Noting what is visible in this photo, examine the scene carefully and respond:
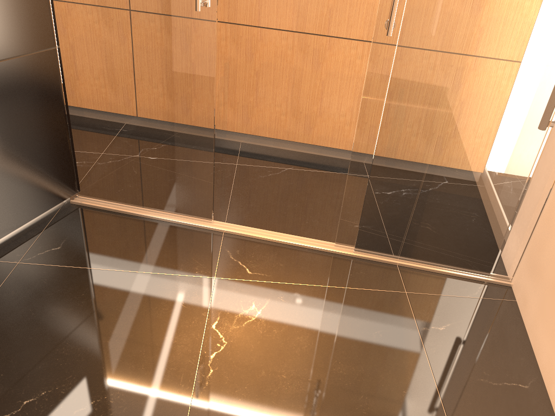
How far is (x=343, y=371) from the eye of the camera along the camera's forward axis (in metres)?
2.03

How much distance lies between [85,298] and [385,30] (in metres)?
1.86

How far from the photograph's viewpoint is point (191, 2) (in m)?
2.26

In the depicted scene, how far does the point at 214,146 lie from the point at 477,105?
134cm

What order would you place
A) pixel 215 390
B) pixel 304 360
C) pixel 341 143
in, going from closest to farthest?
pixel 215 390 < pixel 304 360 < pixel 341 143

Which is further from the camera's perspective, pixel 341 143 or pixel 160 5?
pixel 341 143

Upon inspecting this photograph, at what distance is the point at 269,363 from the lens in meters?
2.04

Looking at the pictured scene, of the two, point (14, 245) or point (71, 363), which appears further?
point (14, 245)

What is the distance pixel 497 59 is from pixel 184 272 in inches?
70.4

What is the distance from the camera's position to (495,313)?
243 centimetres

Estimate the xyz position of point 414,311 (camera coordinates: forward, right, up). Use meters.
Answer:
(2.40, 0.69, -0.51)

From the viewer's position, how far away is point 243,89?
12.1 ft

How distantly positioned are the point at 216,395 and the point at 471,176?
5.16 feet

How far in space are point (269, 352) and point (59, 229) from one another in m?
1.44

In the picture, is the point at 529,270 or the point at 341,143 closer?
the point at 529,270

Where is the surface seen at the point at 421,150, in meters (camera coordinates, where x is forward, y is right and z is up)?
(2.36, 0.71, 0.28)

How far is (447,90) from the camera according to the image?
2.20 metres

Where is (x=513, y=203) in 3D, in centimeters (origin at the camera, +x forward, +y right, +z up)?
(241, 118, 2)

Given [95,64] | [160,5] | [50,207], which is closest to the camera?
[160,5]

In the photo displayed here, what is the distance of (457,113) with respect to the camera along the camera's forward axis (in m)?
2.24

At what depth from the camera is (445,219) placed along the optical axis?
99.3 inches

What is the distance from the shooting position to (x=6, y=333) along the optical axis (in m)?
2.05

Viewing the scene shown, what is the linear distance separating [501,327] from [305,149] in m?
2.07
